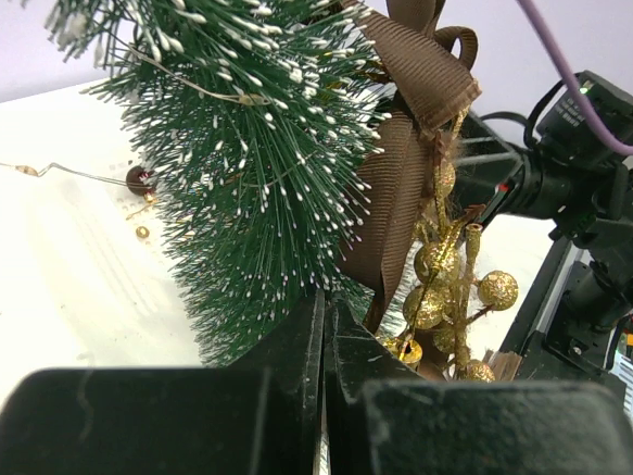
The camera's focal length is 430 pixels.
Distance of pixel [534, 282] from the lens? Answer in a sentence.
The depth is 58.2 centimeters.
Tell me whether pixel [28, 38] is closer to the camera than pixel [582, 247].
Nope
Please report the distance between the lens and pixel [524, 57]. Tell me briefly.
73.0 centimeters, roughly.
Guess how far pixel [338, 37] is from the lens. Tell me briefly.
10.7 centimeters from the camera.
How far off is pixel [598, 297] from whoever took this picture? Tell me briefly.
Looks like 50.4 centimeters.
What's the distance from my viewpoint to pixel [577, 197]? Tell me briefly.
35.4 centimeters, roughly.
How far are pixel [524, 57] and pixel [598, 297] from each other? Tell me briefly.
~44.7 centimeters
